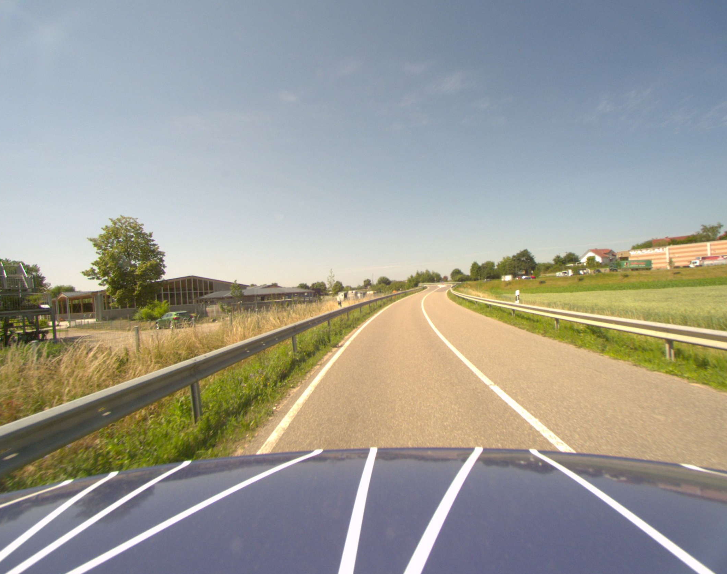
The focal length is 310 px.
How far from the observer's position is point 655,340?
5.84 meters

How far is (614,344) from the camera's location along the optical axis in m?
7.67

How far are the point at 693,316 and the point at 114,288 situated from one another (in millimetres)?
56367

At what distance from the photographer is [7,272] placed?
25290 mm

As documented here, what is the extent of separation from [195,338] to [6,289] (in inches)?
1021

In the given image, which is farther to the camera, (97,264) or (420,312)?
(97,264)

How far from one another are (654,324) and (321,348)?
16326mm

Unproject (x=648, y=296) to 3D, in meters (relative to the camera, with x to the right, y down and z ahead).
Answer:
(26.15, 0.83, 27.44)

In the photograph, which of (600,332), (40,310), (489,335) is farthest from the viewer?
(40,310)

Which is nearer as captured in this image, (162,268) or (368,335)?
(368,335)

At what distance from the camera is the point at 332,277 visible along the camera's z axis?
35.6 metres

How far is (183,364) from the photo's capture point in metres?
8.94

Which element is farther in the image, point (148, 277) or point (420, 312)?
point (148, 277)

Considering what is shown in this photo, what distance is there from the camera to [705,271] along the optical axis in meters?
71.7

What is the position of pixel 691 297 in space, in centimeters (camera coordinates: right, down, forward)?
(2555, 82, 2319)

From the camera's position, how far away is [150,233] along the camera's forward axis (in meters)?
46.0

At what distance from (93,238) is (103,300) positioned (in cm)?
1523

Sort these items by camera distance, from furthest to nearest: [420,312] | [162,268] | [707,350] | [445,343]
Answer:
[162,268]
[420,312]
[445,343]
[707,350]

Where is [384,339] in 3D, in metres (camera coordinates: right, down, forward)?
(0.72, 1.73, 10.10)

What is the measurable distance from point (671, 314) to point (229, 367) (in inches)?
761

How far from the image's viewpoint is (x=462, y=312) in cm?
1935

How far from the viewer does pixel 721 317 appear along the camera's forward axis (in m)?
11.9

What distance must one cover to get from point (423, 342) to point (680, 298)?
83.2 ft
